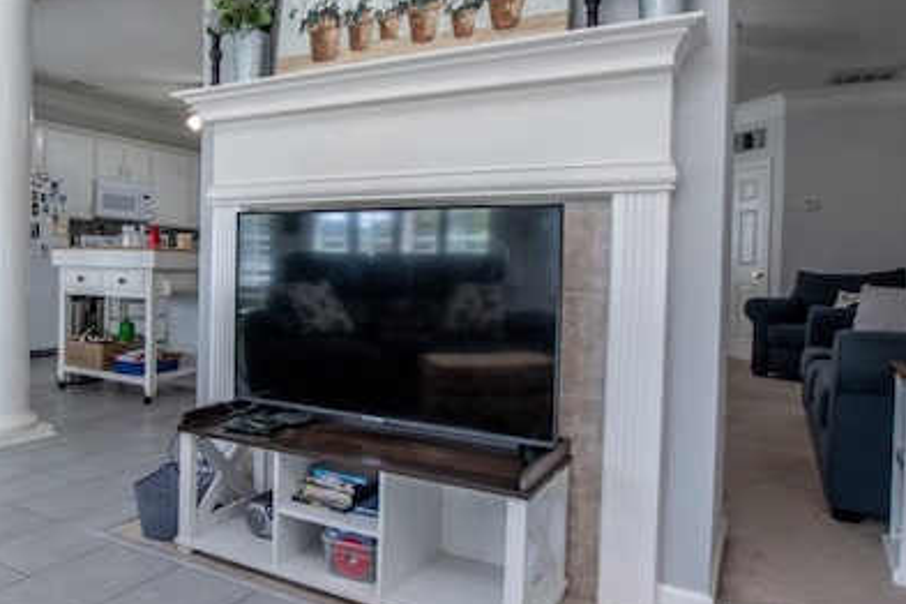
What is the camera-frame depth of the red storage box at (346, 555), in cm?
190.5
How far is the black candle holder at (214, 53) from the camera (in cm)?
253.5
